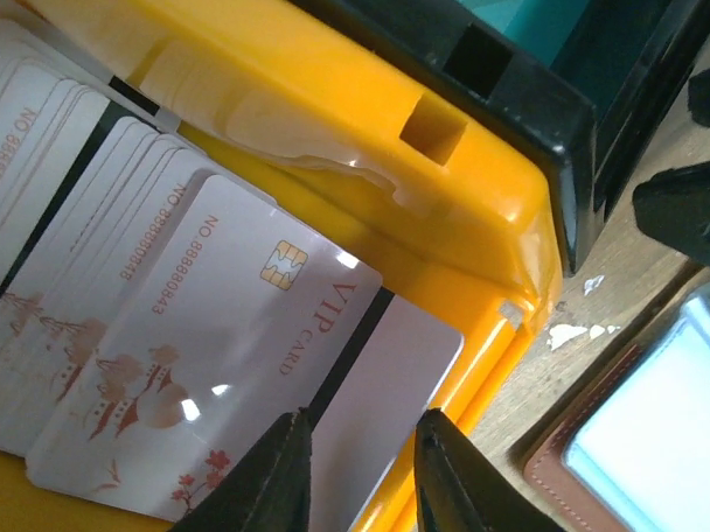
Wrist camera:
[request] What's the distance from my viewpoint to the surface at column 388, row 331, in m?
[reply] 0.112
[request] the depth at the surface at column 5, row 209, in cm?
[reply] 10.5
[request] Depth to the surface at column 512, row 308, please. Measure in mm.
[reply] 99
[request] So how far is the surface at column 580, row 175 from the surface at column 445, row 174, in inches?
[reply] 0.9
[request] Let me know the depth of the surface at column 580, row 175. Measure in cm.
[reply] 6.8
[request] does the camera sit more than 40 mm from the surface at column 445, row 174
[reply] yes
